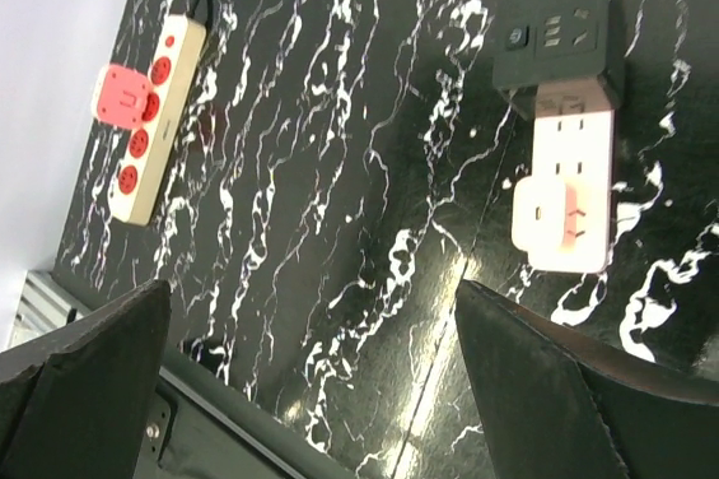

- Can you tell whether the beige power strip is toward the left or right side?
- left
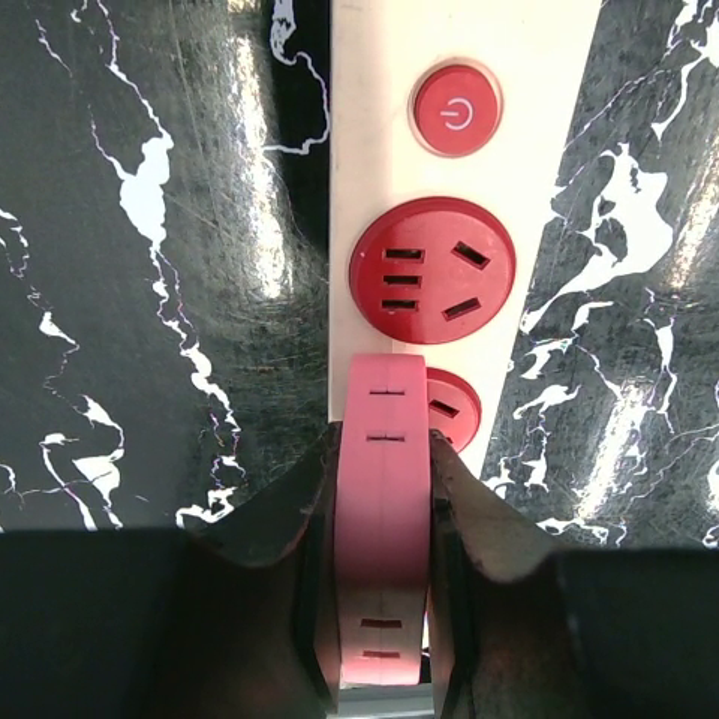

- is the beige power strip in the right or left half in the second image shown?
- right
